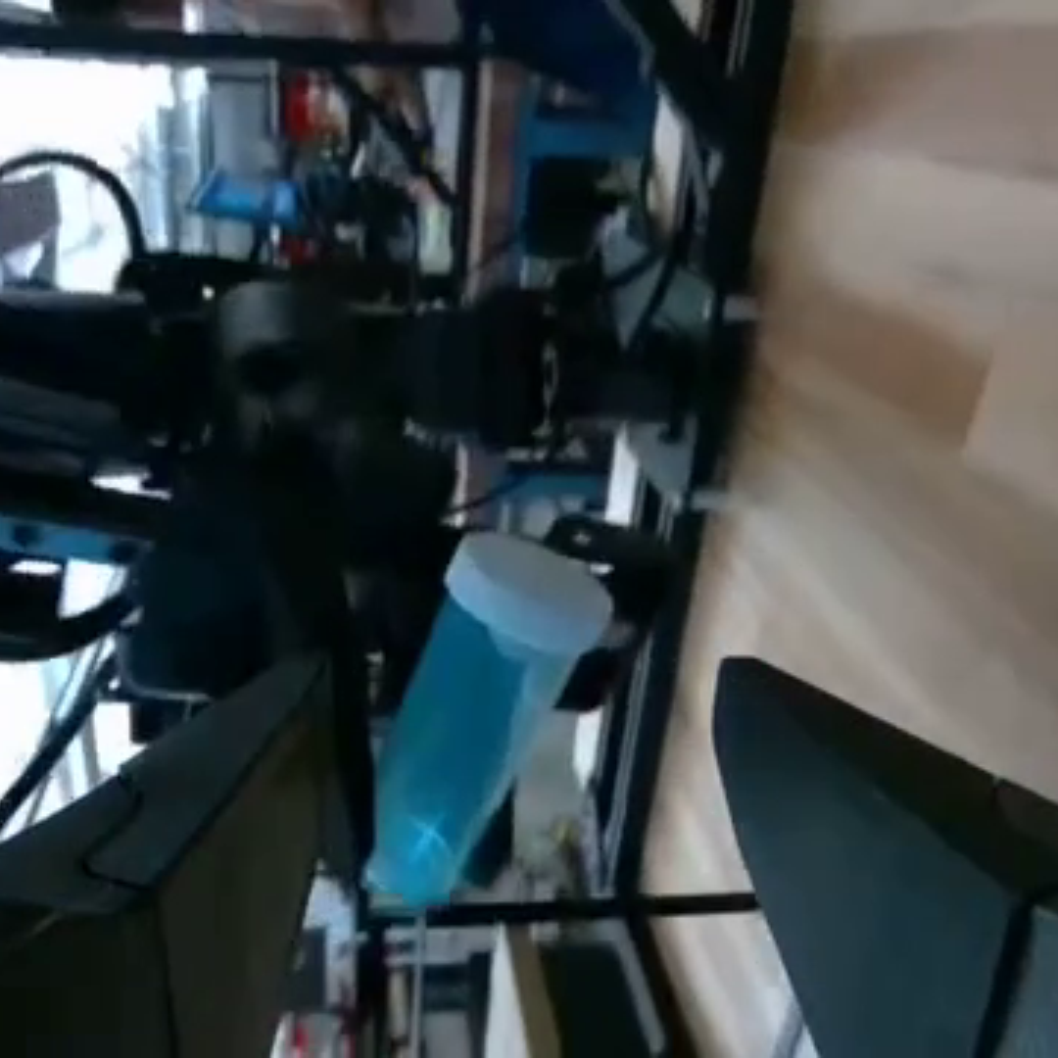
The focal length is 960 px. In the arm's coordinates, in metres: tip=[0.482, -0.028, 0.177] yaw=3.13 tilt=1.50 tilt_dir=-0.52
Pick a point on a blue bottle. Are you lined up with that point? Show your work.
Blue bottle: at (524, 615)
Going straight down, the gripper lands: right of the image
Error right in the image ≈ -0.035 m
Error up in the image ≈ 0.013 m
Image right, in the arm's axes = (cos(yaw), sin(yaw)) = (cos(3.13), sin(3.13)) = (-1.000, 0.012)
Image up, in the arm's axes = (-sin(yaw), cos(yaw)) = (-0.012, -1.000)
Move = error right × image right + error up × image up = -0.035 × (-1.000, 0.012) + 0.013 × (-0.012, -1.000) = (0.035, -0.013) m
Goal = tip + move = (0.482, -0.028) + (0.035, -0.013) = (0.517, -0.041) m
Length of the move = √(0.035² + (-0.013)²) = 0.037 m
Lined up (within 0.02 m)? 0.037 ≥ 0.02, so no
